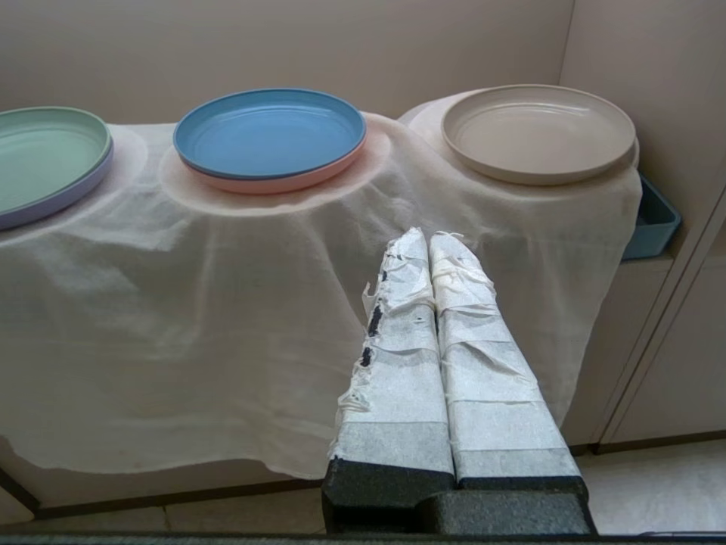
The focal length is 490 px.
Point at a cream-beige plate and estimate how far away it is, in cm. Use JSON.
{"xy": [538, 135], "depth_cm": 55.0}
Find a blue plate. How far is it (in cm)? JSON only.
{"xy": [266, 133], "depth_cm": 54.8}
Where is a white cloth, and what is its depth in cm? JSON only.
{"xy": [134, 331], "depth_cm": 43.6}
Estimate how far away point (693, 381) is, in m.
0.65
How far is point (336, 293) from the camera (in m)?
0.46
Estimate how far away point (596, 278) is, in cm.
49.5
